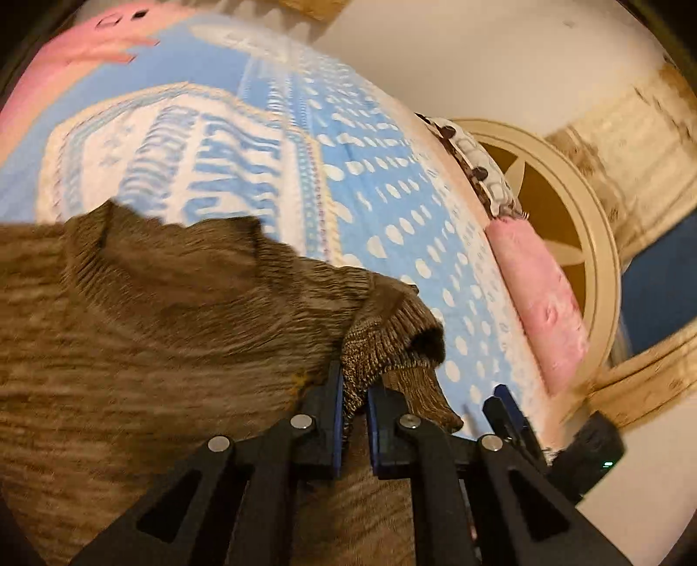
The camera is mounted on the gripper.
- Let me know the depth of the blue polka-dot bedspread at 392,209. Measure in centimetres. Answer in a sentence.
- Along the camera's viewing axis, the blue polka-dot bedspread at 392,209 is 38.7 centimeters out.
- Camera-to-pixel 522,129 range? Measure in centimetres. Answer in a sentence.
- From where the picture was taken, pixel 522,129 is about 106.9 centimeters away.
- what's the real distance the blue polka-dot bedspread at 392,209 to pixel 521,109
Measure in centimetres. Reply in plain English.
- Straight-line distance, the blue polka-dot bedspread at 392,209 to pixel 521,109: 155.8 centimeters.
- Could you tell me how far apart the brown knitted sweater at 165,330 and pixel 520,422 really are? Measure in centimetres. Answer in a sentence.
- The actual distance between the brown knitted sweater at 165,330 and pixel 520,422 is close to 31.0 centimeters.
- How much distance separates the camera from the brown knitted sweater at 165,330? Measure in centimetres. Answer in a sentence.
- From the lens, the brown knitted sweater at 165,330 is about 12.5 centimeters away.
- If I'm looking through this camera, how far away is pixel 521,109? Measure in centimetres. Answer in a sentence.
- By my estimate, pixel 521,109 is 106.3 centimeters from the camera.
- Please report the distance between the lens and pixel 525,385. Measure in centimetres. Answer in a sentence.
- From where the picture was taken, pixel 525,385 is about 48.9 centimeters away.
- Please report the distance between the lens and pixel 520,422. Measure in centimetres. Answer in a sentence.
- The camera's distance to pixel 520,422 comes out to 21.2 centimeters.
